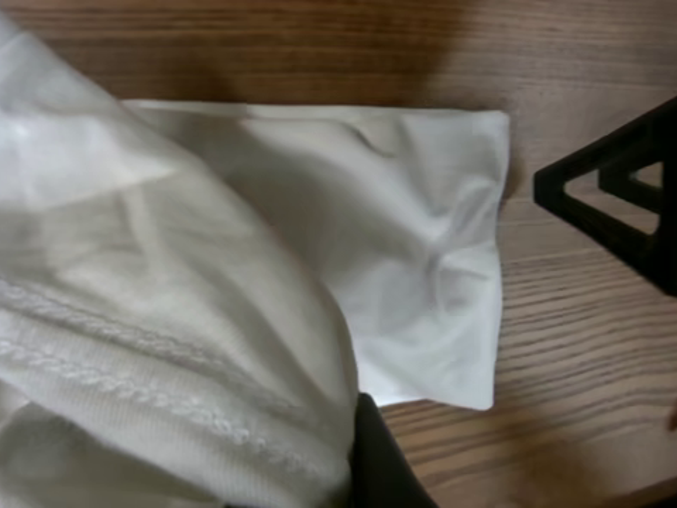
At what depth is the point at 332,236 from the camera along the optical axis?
8.86 inches

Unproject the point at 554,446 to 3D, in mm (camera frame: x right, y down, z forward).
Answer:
(152, 135, 319)

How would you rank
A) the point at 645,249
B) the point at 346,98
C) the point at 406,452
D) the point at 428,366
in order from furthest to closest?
the point at 406,452
the point at 428,366
the point at 346,98
the point at 645,249

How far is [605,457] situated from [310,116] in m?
0.328

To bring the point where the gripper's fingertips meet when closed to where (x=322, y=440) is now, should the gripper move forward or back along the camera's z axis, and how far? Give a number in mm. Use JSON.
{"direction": "back", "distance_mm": 19}

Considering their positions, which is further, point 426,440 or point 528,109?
point 426,440

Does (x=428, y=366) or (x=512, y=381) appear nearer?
(x=428, y=366)

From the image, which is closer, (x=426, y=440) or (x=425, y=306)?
(x=425, y=306)

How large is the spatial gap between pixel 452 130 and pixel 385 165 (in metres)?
0.041

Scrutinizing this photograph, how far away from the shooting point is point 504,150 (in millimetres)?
243

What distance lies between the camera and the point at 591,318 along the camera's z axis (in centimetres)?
29.9

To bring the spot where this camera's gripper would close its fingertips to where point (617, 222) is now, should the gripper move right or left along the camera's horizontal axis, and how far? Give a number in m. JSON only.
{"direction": "right", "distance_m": 0.108}

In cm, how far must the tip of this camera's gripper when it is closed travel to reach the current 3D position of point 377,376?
15.9

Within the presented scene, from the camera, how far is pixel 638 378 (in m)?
0.328

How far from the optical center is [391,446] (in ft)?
0.229

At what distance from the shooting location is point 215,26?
0.631ft

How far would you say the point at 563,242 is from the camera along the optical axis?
276 millimetres

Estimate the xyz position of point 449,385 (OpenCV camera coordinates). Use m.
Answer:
(0.065, 0.077, 0.266)

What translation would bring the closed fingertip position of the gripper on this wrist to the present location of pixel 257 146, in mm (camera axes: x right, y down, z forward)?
(-36, -83, 113)

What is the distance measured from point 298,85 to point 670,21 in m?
0.223

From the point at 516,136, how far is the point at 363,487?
9.09 inches

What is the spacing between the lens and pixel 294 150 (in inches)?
8.36

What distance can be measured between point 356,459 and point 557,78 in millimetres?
248

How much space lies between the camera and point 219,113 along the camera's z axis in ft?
0.657

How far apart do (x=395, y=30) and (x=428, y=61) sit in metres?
0.022

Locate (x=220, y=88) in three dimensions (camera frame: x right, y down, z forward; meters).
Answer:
(-0.051, -0.072, 0.199)

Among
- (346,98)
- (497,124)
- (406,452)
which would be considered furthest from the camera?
(406,452)
